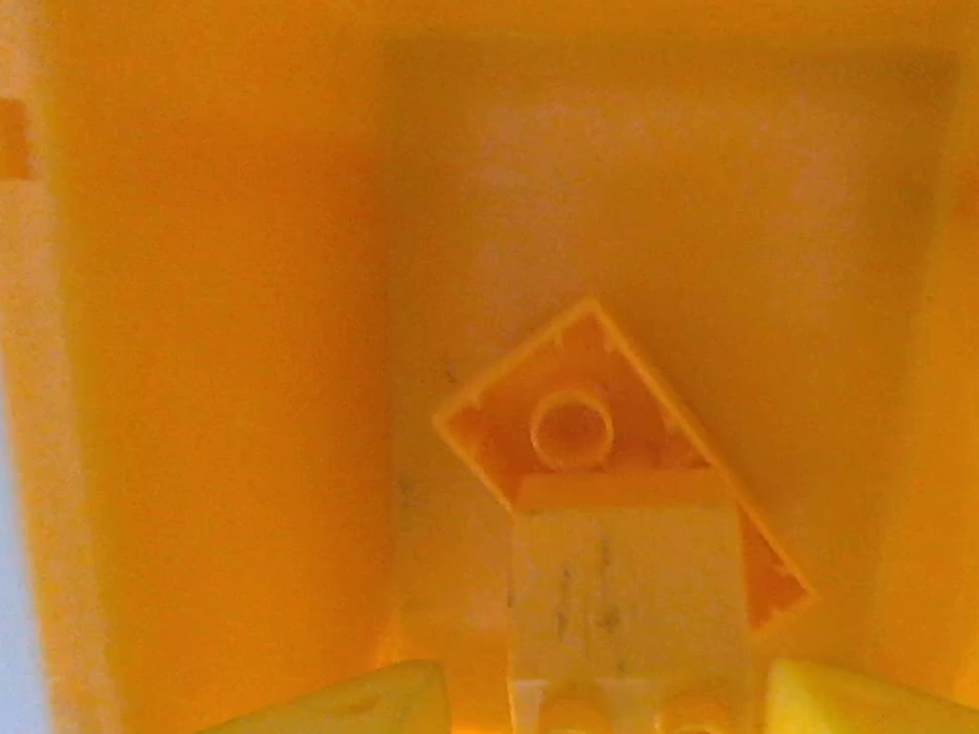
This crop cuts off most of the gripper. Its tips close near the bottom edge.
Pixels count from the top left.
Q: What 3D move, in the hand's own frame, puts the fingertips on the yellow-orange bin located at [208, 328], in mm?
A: left: 51, up: 38, forward: 25
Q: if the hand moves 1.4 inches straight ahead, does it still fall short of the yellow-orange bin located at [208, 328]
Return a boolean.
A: False
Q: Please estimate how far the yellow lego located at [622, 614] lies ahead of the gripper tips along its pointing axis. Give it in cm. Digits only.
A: 0.9
